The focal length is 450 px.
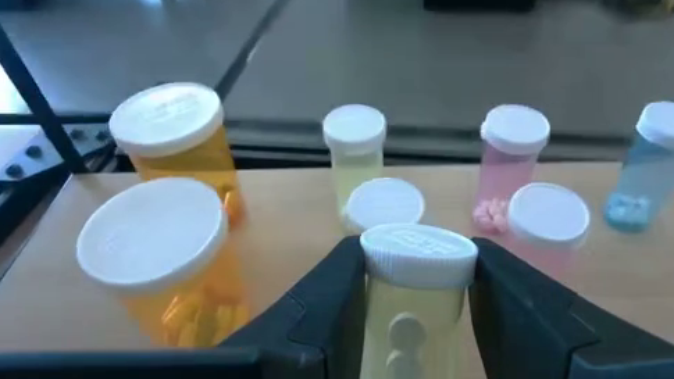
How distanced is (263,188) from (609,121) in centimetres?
175.3

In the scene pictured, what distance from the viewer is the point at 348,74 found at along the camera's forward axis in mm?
1973

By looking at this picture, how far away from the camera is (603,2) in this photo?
2305 mm

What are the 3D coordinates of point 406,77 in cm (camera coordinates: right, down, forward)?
(30.3, -48.8, 192.4)

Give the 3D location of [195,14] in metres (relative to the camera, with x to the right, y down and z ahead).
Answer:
(-0.763, -0.950, 2.484)

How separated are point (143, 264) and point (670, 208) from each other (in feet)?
0.818

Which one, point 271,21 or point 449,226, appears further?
point 271,21

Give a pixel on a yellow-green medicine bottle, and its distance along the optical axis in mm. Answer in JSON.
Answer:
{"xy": [406, 328], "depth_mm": 101}

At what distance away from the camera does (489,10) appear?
7.595ft

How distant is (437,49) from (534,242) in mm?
2078

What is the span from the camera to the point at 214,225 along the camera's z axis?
15.1 centimetres

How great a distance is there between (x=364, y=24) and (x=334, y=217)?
7.335 ft

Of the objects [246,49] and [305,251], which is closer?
[305,251]

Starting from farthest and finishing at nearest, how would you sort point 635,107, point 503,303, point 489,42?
point 489,42, point 635,107, point 503,303

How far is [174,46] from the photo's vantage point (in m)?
2.240

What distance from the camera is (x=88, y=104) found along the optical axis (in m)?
1.924

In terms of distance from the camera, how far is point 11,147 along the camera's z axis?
0.374 meters

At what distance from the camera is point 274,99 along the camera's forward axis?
1.870 m
